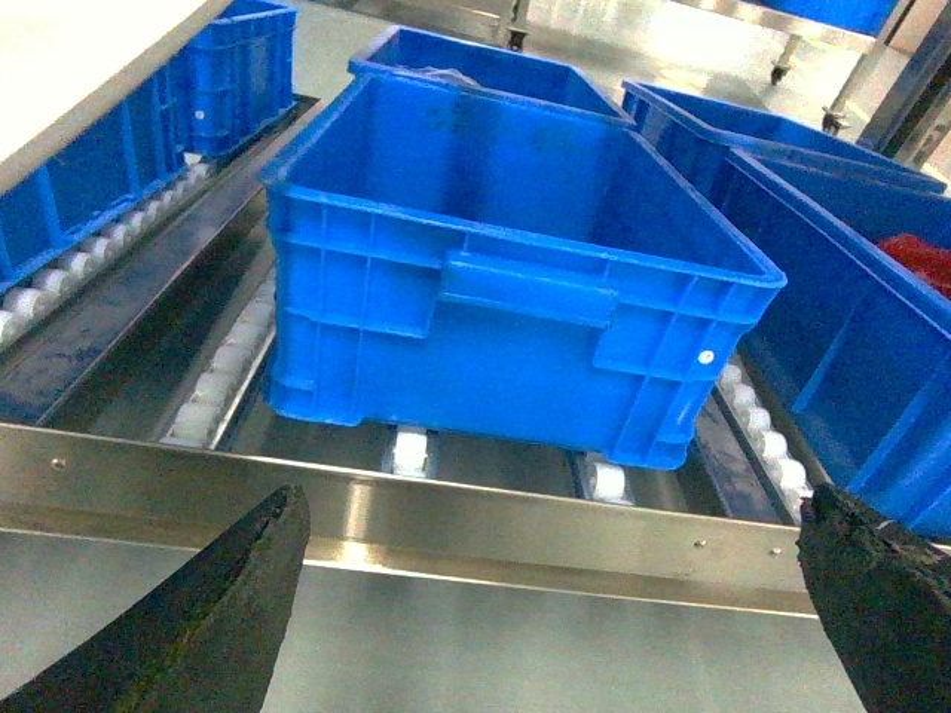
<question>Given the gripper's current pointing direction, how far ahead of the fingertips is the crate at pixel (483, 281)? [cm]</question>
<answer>23.8 centimeters</answer>
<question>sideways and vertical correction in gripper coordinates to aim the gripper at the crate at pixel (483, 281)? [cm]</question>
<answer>1.4 centimeters left, 5.5 centimeters down</answer>
